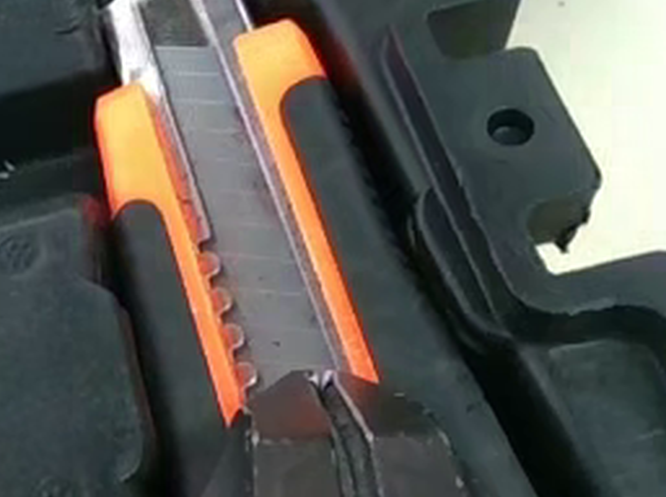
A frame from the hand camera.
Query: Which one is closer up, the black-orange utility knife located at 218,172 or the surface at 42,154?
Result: the black-orange utility knife located at 218,172
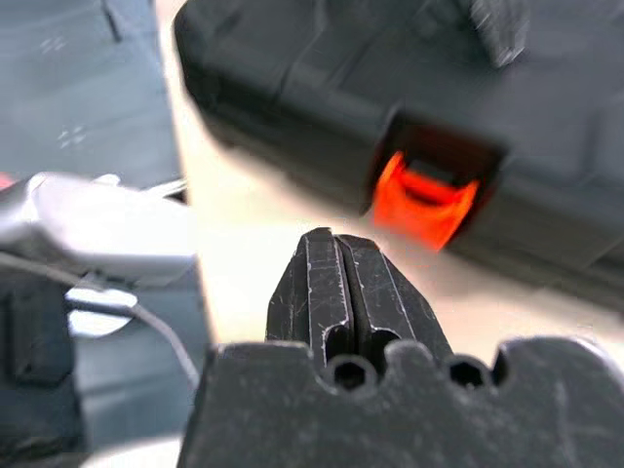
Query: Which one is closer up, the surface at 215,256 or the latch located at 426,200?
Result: the latch located at 426,200
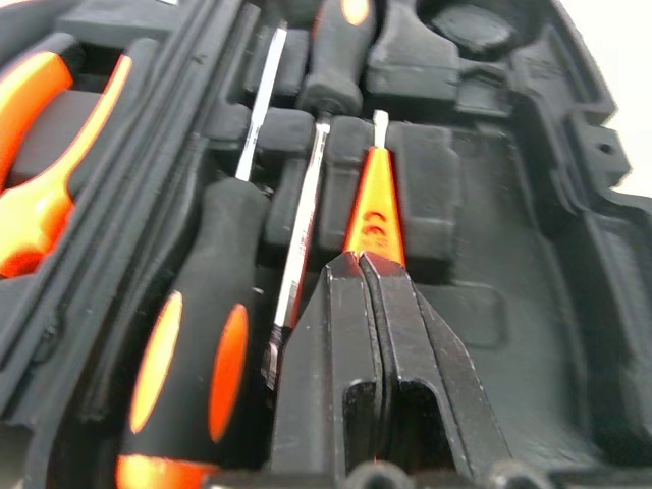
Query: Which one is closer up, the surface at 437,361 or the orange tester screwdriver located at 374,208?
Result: the surface at 437,361
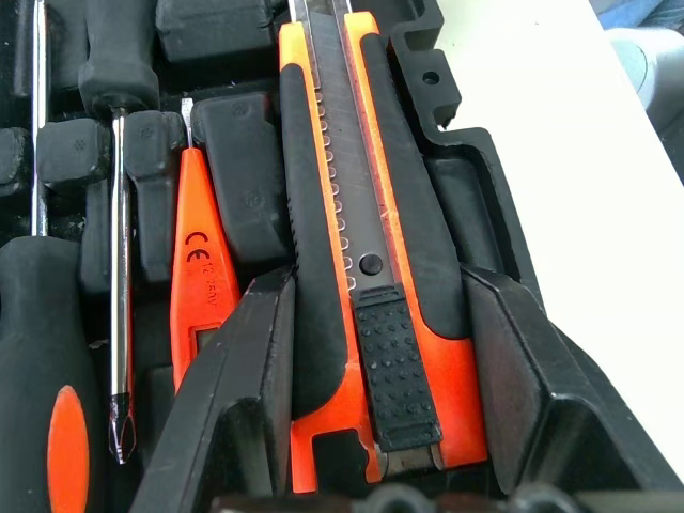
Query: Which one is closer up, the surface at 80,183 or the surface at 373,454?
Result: the surface at 373,454
